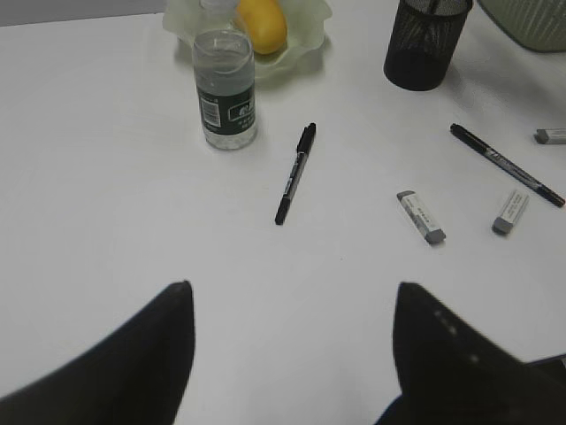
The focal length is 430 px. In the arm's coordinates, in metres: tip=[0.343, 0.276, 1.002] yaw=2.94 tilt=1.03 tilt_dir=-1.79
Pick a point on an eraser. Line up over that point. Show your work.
Eraser: at (421, 218)
Where the gripper would land: below the image
Error right in the image ≈ 0.137 m
Error up in the image ≈ 0.193 m
Image right, in the arm's axes = (cos(yaw), sin(yaw)) = (cos(2.94), sin(2.94)) = (-0.980, 0.200)
Image up, in the arm's axes = (-sin(yaw), cos(yaw)) = (-0.200, -0.980)
Move = error right · image right + error up · image up = 0.137 · (-0.980, 0.200) + 0.193 · (-0.200, -0.980) = (-0.173, -0.162) m
Target = tip + move = (0.343, 0.276) + (-0.173, -0.162) = (0.170, 0.114) m
Distance to move = √((-0.173)² + (-0.162)²) = 0.237 m
Lined up before moving (within 0.02 m)? 0.237 ≥ 0.02, so no
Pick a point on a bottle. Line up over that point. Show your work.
Bottle: at (225, 98)
Where the gripper would land: below the image
Error right in the image ≈ -0.055 m
Error up in the image ≈ 0.282 m
Image right, in the arm's axes = (cos(yaw), sin(yaw)) = (cos(2.94), sin(2.94)) = (-0.980, 0.200)
Image up, in the arm's axes = (-sin(yaw), cos(yaw)) = (-0.200, -0.980)
Move = error right · image right + error up · image up = -0.055 · (-0.980, 0.200) + 0.282 · (-0.200, -0.980) = (-0.003, -0.287) m
Target = tip + move = (0.343, 0.276) + (-0.003, -0.287) = (0.340, -0.011) m
Distance to move = √((-0.003)² + (-0.287)²) = 0.287 m
Lined up before moving (within 0.02 m)? 0.287 ≥ 0.02, so no
